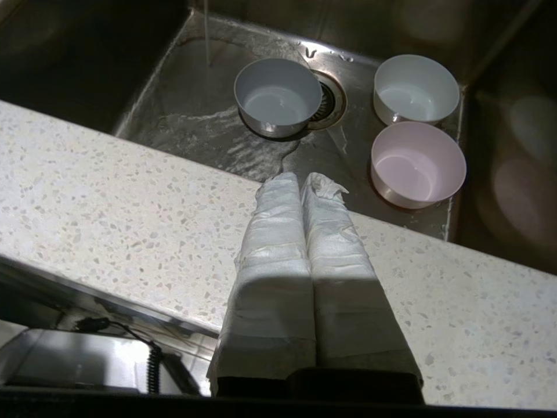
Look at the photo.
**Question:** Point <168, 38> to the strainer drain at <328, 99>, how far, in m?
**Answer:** About 0.267m apart.

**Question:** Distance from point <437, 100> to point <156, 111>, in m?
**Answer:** Around 0.414m, point to point.

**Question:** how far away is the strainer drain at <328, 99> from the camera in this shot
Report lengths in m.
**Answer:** 0.572m, roughly.

